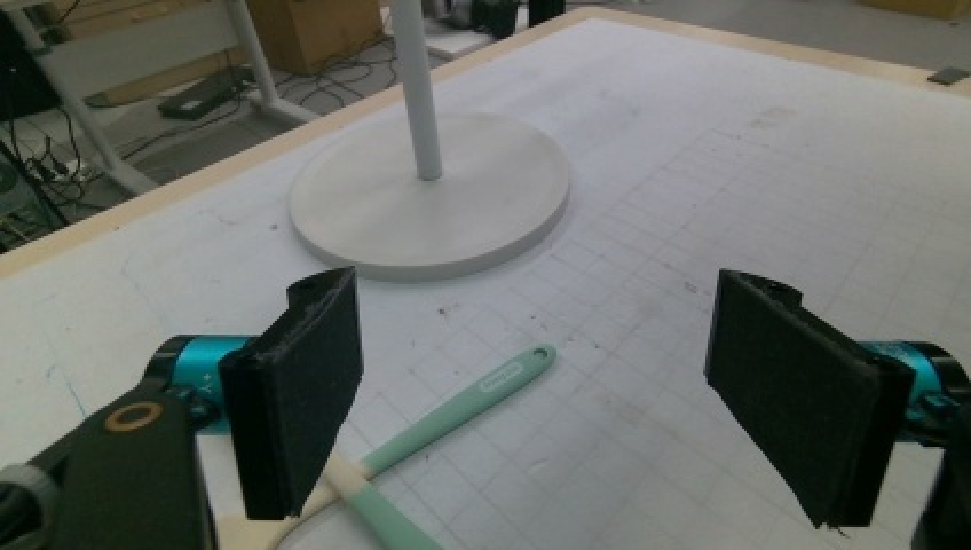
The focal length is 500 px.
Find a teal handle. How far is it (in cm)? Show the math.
Location: (527, 365)
Endpoints: (369, 470), (552, 348)
Span in the image = sqrt((552 - 369)^2 + (470 - 348)^2) = 220 px
Physical span: about 10.5 cm
Depth = focal length * physical span / span in the image = 500 * 10.5 / 220 = 23.9 cm
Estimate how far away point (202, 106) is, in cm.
185.4
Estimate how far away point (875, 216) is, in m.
0.330
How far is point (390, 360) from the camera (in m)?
0.263
